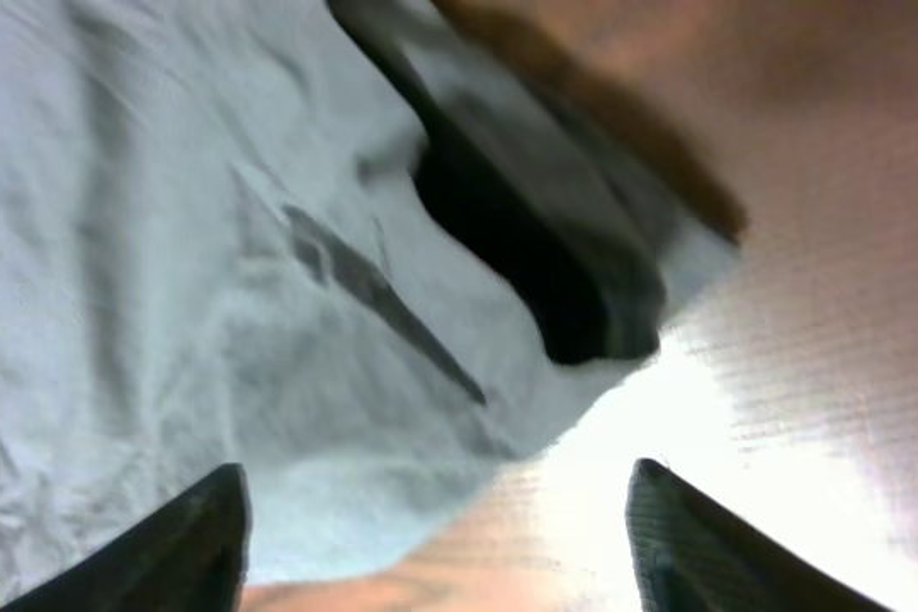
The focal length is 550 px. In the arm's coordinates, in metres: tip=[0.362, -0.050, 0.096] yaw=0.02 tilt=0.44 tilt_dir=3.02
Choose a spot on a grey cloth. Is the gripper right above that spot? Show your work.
Grey cloth: at (145, 342)
Spot straight below the gripper: (569, 302)
Gap right in the image ≈ -0.191 m
Gap up in the image ≈ -0.045 m
Image right, in the arm's axes = (cos(yaw), sin(yaw)) = (cos(0.02), sin(0.02)) = (1.000, 0.020)
Image up, in the arm's axes = (-sin(yaw), cos(yaw)) = (-0.020, 1.000)
Move = gap right * image right + gap up * image up = -0.191 * (1.000, 0.020) + (-0.045) * (-0.020, 1.000) = (-0.190, -0.049) m
New position = tip + move = (0.362, -0.050) + (-0.190, -0.049) = (0.172, -0.099) m
Length of the move = sqrt((-0.190)^2 + (-0.049)^2) = 0.196 m
Lined up (within 0.02 m)? 0.196 >= 0.02, so no
